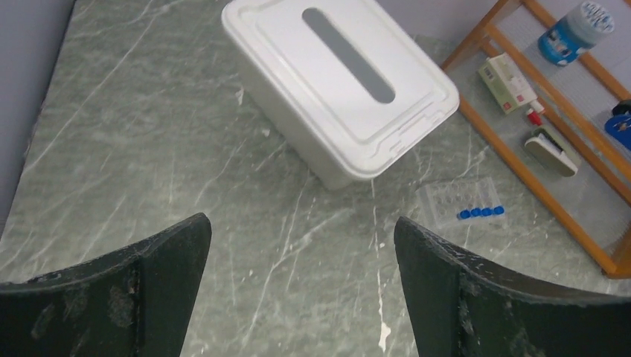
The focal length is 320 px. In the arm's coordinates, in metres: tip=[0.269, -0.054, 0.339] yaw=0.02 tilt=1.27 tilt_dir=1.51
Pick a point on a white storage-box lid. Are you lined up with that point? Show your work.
White storage-box lid: at (362, 85)
Going straight down, the gripper lands at: (255, 276)
Gap right in the image ≈ 0.107 m
Gap up in the image ≈ 0.222 m
Image right, in the arm's axes = (cos(yaw), sin(yaw)) = (cos(0.02), sin(0.02)) = (1.000, 0.020)
Image up, in the arm's axes = (-sin(yaw), cos(yaw)) = (-0.020, 1.000)
Move = gap right · image right + gap up · image up = 0.107 · (1.000, 0.020) + 0.222 · (-0.020, 1.000) = (0.103, 0.224) m
Target = tip + move = (0.269, -0.054) + (0.103, 0.224) = (0.372, 0.170) m
Length of the move = √(0.103² + 0.224²) = 0.247 m
Lined up (within 0.02 m)? 0.247 ≥ 0.02, so no
